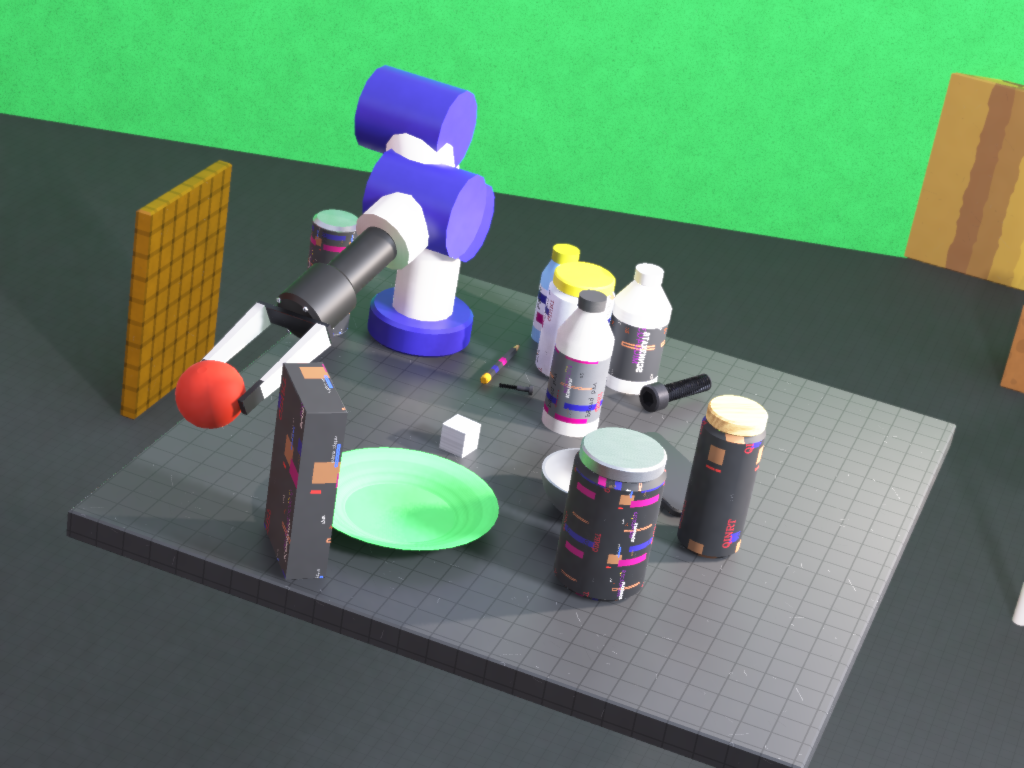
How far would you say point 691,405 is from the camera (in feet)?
7.687

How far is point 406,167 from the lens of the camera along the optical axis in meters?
2.134

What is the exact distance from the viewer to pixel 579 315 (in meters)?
2.194

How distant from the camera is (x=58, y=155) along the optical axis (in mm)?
5044

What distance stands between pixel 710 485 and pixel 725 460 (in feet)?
0.104

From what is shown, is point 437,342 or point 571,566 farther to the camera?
point 437,342

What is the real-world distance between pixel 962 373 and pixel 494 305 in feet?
8.103

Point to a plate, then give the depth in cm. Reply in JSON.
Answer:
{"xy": [411, 500], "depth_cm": 206.4}

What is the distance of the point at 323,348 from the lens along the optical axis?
2023 millimetres

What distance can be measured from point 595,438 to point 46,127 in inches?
138.95

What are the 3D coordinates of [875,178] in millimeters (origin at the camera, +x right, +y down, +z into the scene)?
(888, -502, 5199)

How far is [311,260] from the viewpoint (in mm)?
2320

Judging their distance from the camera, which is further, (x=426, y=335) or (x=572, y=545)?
(x=426, y=335)

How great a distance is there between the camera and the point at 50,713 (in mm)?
3181

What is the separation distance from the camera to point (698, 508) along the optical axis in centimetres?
203.8

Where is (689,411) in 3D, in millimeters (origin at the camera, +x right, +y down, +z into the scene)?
(194, 30, 2330)

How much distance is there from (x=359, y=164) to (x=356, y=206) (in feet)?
0.750

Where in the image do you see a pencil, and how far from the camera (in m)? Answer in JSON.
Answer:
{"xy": [499, 365], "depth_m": 2.340}

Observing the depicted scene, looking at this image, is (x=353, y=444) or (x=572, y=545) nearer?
(x=572, y=545)
